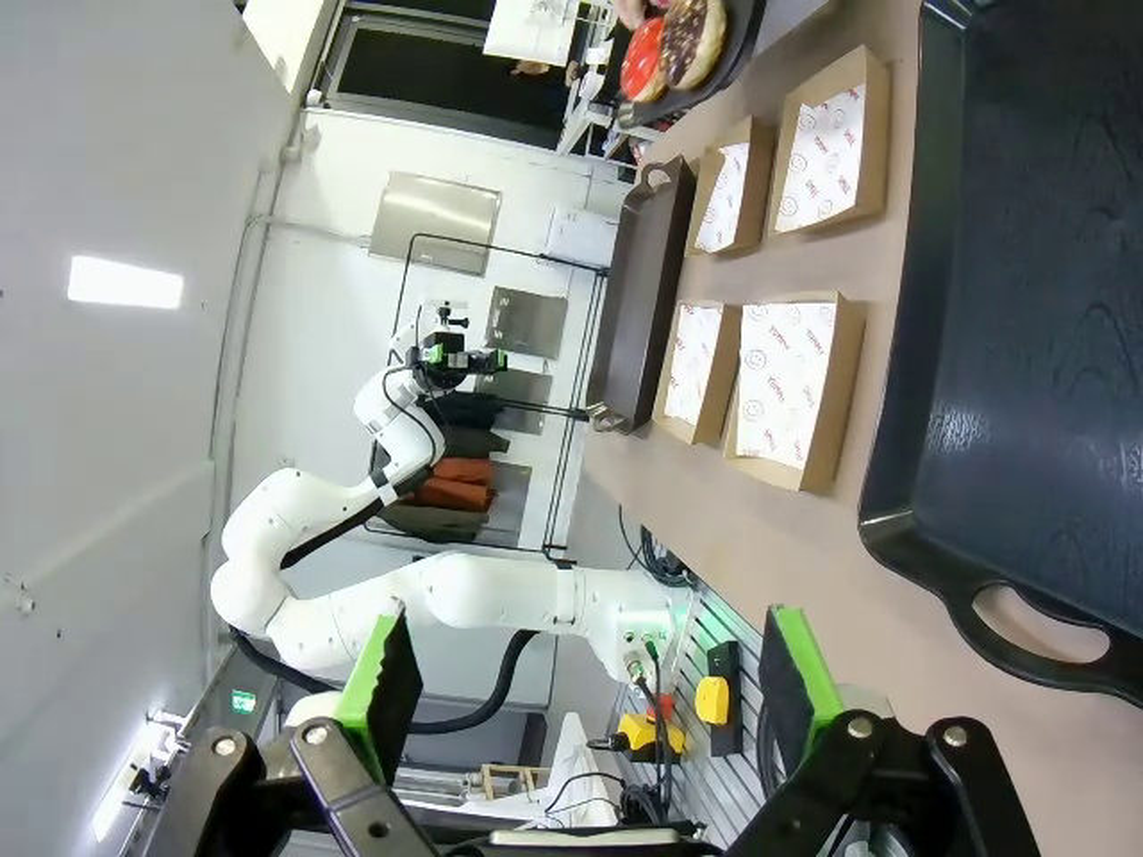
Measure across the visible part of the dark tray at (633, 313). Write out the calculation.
Physical size ≈ 40.5 cm
Edges: (615, 429), (664, 165)
Apparent size = √((664 − 615)² + (429 − 165)²) = 269 px
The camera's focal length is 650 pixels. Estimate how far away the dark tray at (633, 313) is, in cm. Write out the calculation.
Distance = focal length × physical size / apparent size = 650 × 40.5 / 269 = 97.9 cm
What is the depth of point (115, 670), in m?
2.646
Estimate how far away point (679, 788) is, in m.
0.852
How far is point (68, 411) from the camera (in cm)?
210.2
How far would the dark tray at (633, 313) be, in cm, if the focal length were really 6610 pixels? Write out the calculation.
Distance = focal length × physical size / apparent size = 6610 × 40.5 / 269 = 995.2 cm
